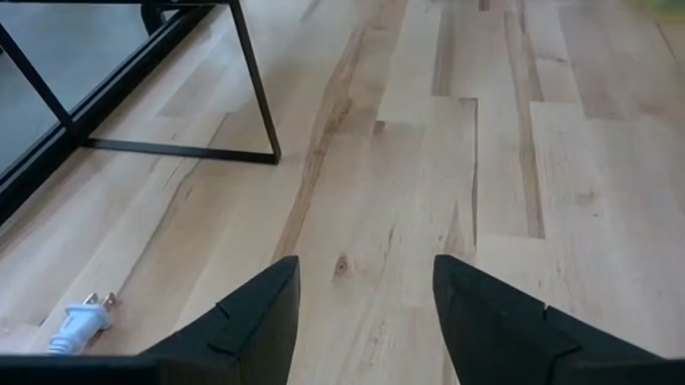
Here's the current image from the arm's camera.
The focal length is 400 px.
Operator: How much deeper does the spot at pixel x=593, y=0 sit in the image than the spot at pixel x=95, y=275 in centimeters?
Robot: 21.5
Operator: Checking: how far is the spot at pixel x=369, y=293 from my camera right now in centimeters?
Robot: 24.8
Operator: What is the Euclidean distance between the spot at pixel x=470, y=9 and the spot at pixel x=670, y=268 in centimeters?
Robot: 37.2
